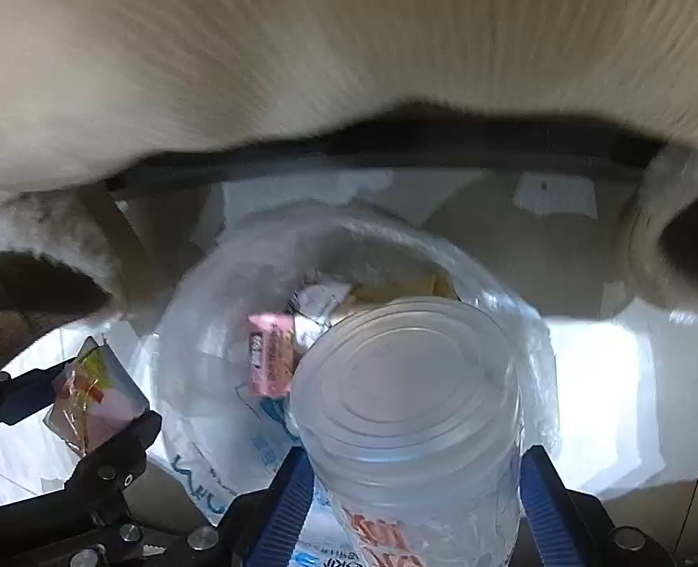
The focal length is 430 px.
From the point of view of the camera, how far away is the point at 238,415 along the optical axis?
0.324 m

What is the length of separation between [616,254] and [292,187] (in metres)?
0.276

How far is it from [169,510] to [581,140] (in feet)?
1.904

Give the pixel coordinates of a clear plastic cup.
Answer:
[418, 405]

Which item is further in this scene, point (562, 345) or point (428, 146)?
point (562, 345)

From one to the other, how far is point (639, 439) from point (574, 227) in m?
0.208

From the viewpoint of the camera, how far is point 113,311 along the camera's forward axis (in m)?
0.330

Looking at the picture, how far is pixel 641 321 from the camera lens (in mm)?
308

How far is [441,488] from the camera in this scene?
81 mm

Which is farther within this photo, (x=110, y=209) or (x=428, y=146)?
(x=110, y=209)

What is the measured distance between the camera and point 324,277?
0.340 meters

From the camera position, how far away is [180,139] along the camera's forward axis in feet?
0.254

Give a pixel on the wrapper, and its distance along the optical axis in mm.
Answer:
(93, 398), 157 mm

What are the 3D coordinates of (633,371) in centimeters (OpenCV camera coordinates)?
(24.9, 7.1, 31.2)

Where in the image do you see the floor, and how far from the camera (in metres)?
[662,391], 0.303 metres

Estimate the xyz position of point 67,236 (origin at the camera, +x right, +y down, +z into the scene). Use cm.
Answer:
(-21.4, -4.4, 27.3)

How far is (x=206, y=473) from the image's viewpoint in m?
0.270

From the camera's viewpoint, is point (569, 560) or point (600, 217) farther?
point (600, 217)

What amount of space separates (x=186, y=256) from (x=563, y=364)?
0.378 metres

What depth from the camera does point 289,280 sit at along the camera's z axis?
0.334 metres
